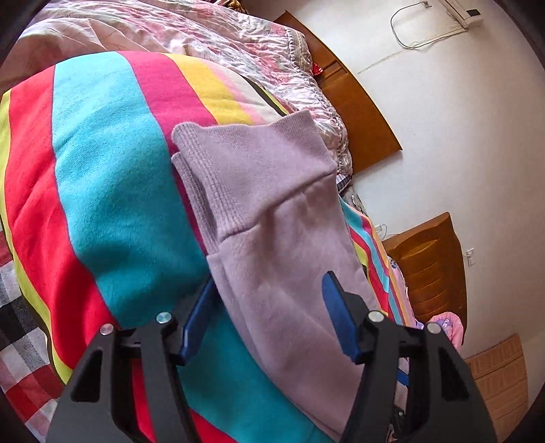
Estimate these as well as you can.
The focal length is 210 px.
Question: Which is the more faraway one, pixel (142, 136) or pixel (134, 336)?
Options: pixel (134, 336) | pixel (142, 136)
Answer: pixel (142, 136)

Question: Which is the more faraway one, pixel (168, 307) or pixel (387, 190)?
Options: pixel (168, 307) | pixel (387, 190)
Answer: pixel (387, 190)

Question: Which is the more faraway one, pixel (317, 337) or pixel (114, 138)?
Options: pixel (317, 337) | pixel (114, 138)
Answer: pixel (317, 337)

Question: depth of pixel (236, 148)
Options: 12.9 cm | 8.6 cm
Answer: 12.9 cm

